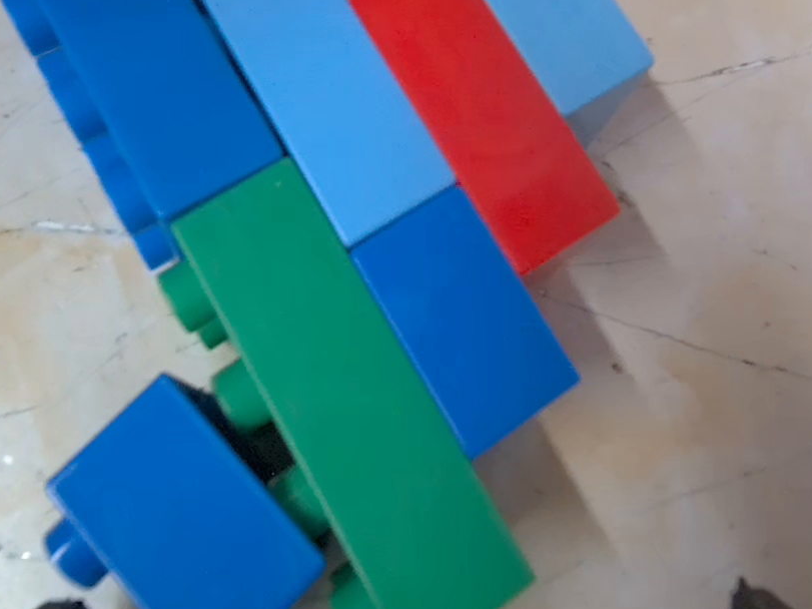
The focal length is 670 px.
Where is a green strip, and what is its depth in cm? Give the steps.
Location: (344, 405)
Endpoints: (292, 447), (420, 376)
Size in the image = √((420 − 292)² + (447 − 376)²) = 146 px
Real size ≈ 2.0 cm
Depth = focal length × real size / size in the image = 670 × 2.0 / 146 = 9.2 cm
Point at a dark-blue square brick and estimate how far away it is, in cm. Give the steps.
Location: (461, 324)
Endpoints: (401, 218), (527, 420)
Size in the image = √((527 − 401)² + (420 − 218)²) = 238 px
Real size ≈ 3.2 cm
Depth = focal length × real size / size in the image = 670 × 3.2 / 238 = 9.0 cm
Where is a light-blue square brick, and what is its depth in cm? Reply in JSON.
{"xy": [560, 11], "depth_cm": 11.2}
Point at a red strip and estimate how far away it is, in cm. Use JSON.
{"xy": [456, 72], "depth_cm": 10.6}
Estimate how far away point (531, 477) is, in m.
0.121
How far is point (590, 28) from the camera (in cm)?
11.2
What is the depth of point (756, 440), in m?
0.127
